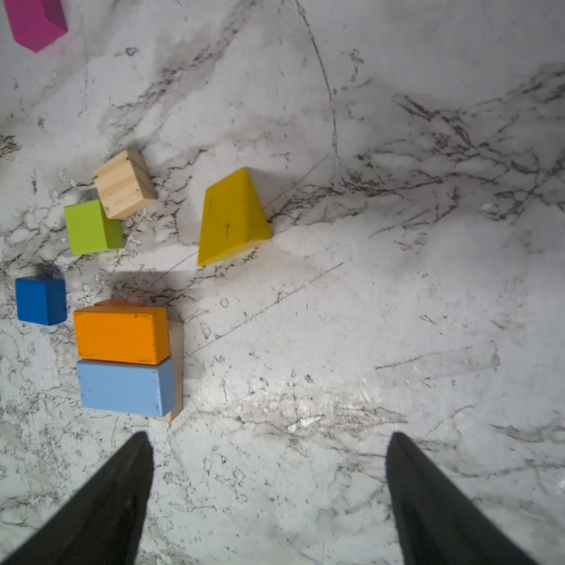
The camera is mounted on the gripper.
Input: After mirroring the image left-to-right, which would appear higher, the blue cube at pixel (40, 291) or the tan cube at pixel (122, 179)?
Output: The tan cube
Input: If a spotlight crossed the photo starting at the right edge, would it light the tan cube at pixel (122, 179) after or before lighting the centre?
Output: After
